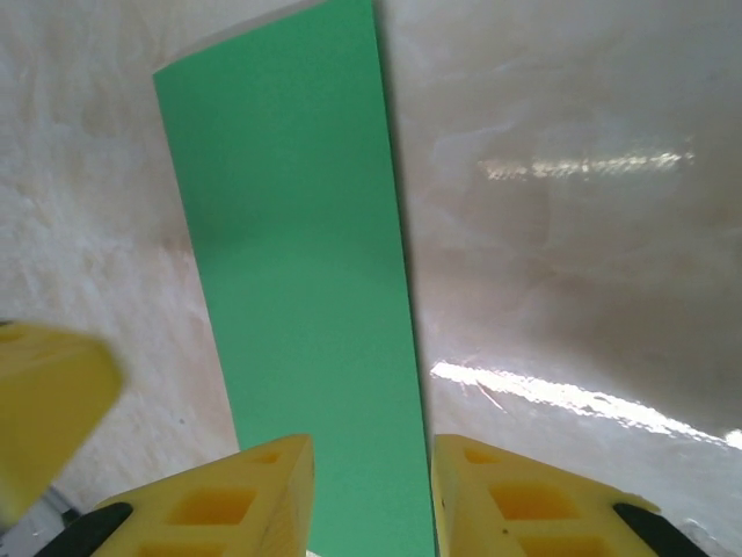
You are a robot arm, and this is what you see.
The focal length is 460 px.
how far is the hand from the paper near <303, 290> at the finger tips
Answer:
About 7.7 centimeters
